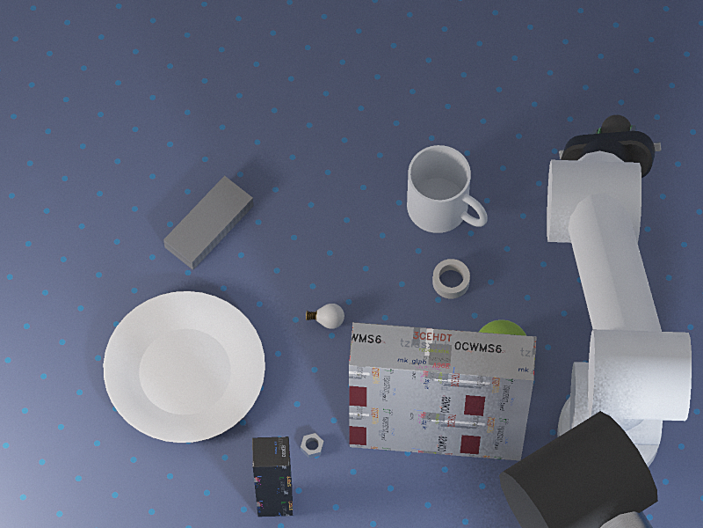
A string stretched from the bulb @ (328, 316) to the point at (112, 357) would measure 0.28 m.
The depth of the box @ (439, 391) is 3.34 m.
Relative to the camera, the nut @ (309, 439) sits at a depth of 3.55 m.
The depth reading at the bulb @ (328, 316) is 3.59 m.
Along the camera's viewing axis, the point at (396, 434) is 3.50 m out.
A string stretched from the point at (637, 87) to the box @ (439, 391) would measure 0.62 m.
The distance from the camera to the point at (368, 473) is 3.54 m.
